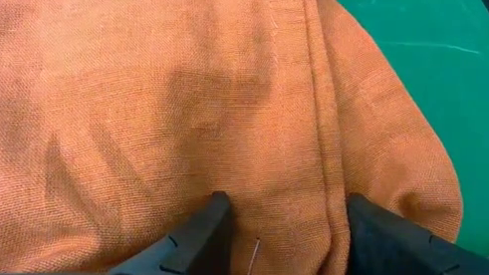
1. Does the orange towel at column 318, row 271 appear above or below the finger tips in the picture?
The orange towel at column 318, row 271 appears below the finger tips in the picture.
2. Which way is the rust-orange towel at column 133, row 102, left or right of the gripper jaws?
Confirmed: left.
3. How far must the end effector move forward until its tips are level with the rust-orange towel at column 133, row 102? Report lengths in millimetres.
It's 7 mm.
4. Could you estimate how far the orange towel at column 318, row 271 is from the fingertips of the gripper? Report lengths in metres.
0.022 m in a straight line.
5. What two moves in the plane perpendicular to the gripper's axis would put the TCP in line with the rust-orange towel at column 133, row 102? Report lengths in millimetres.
The gripper should go 49 mm left and 36 mm up.
